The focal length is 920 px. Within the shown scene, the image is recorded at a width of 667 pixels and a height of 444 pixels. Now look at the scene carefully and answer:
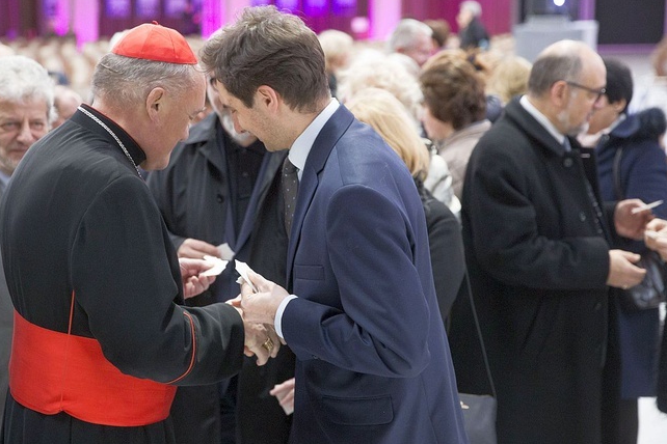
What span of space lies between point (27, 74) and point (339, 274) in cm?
150

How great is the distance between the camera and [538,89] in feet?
9.95

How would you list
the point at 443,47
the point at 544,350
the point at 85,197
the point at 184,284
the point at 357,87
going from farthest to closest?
the point at 443,47 > the point at 357,87 > the point at 544,350 > the point at 184,284 > the point at 85,197

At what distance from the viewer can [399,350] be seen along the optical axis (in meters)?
1.67

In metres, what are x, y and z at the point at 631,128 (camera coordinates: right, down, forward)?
(1.13, -0.36, 3.53)

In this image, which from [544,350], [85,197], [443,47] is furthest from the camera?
[443,47]

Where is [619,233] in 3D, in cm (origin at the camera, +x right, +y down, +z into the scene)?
(104, 4, 337)

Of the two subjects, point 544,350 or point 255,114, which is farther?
point 544,350

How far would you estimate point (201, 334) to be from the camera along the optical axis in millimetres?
1838

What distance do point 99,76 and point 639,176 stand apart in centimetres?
234

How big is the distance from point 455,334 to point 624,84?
1.40 meters

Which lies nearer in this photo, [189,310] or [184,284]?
[189,310]

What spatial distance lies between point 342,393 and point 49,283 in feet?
1.98

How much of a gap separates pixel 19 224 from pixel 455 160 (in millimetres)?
2109

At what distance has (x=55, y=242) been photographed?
1713 millimetres

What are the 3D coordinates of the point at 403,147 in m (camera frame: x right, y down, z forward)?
(0.19, -0.20, 2.55)

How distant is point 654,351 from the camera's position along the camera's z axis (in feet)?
10.8

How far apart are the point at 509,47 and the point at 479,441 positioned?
12.0 metres

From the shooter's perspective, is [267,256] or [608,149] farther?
[608,149]

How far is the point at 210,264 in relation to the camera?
2.26m

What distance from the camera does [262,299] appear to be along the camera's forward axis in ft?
5.94

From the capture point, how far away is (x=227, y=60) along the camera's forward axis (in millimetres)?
1760

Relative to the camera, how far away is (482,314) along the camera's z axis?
3142 millimetres
